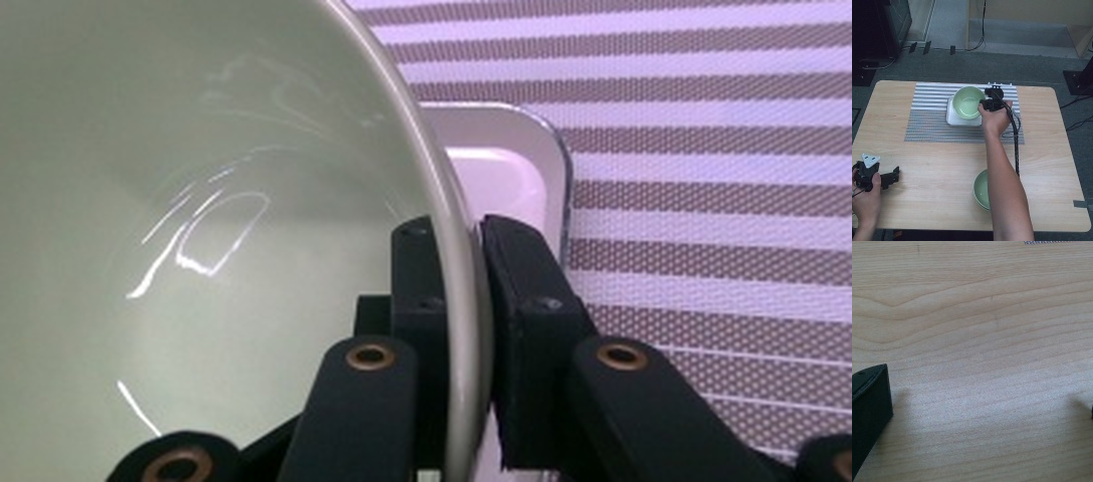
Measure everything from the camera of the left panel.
What depth would a depth sensor at the camera report for the green bowl at column 157, row 243, in m?
Roughly 0.172 m.
Which is the closer of the two, point column 728, row 387 or the white tray at column 511, row 173?
Point column 728, row 387.
Judging by depth only, is point column 642, row 4 nearer to the viewer than point column 95, row 323? (Y/N)
N.
